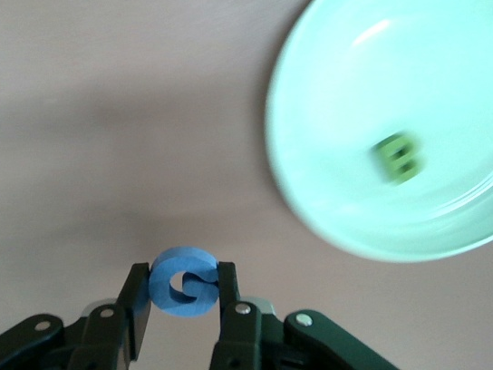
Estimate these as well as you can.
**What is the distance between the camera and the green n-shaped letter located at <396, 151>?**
The camera is 23.1 centimeters from the green n-shaped letter located at <396, 151>.

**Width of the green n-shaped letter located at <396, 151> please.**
Looks like 2.3 centimeters.

